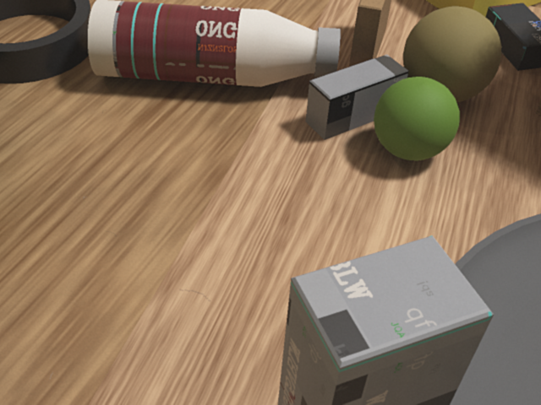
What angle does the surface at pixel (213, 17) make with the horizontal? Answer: 12°
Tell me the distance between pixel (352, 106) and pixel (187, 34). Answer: 106 mm
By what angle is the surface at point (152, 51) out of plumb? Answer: 18°
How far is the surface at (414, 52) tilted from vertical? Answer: 15°
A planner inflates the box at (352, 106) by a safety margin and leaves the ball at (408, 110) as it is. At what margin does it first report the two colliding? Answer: 7 mm
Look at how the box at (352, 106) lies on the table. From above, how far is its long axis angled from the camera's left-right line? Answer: 32°
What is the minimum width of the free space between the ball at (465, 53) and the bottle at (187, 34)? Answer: 40 mm
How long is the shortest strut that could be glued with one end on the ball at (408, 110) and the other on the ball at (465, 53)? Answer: 12 mm
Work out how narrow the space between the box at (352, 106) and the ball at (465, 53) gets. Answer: 7 mm
